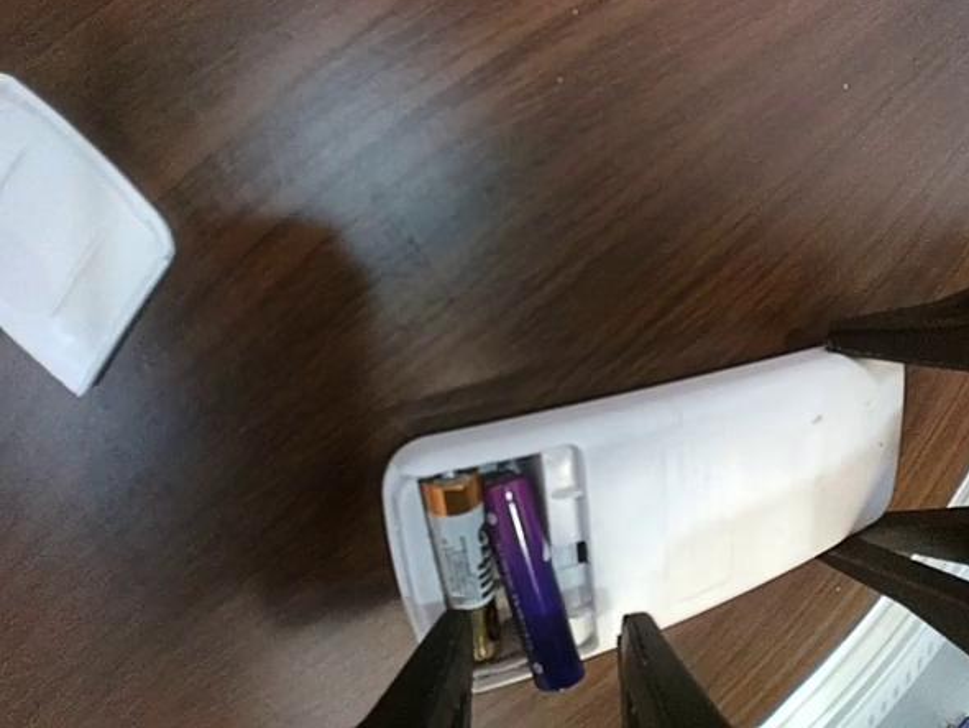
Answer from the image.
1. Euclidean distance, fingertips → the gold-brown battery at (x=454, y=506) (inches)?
1.3
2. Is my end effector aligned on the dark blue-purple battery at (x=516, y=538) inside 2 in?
Yes.
